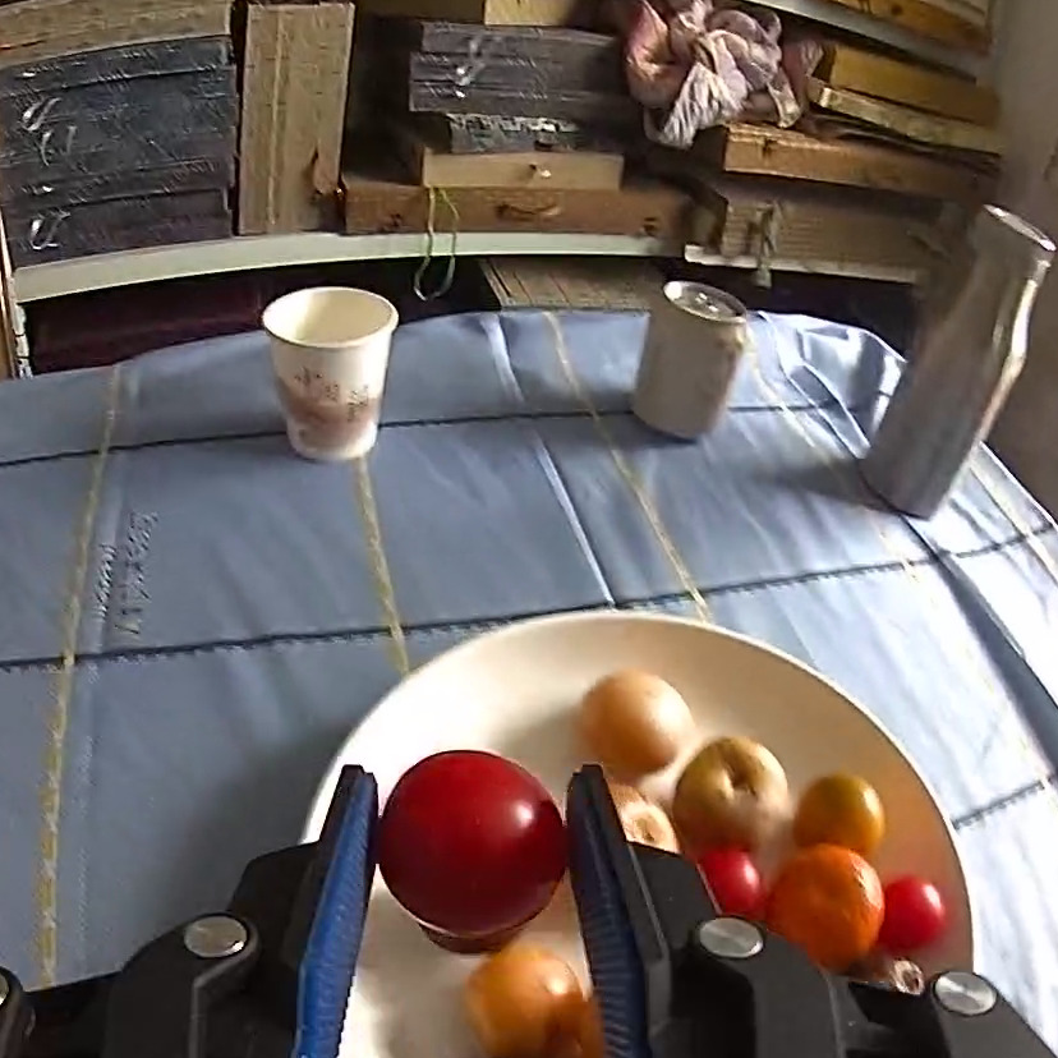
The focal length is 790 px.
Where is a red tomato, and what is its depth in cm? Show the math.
Pixel: (472, 840)
Endpoints: (393, 787), (547, 902)
Size in the image = √((547 − 393)² + (902 − 787)²) = 192 px
True size ≈ 2.9 cm
Depth = focal length × true size ÷ size in the image = 790 × 2.9 ÷ 192 = 11.9 cm
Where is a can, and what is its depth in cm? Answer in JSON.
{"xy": [688, 355], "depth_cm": 45.2}
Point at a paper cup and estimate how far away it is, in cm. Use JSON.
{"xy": [327, 371], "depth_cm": 39.7}
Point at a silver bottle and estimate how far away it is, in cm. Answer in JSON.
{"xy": [953, 368], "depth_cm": 40.3}
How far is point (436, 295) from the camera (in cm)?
130.3
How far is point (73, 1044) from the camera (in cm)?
6.5
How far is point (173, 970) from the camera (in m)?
0.07
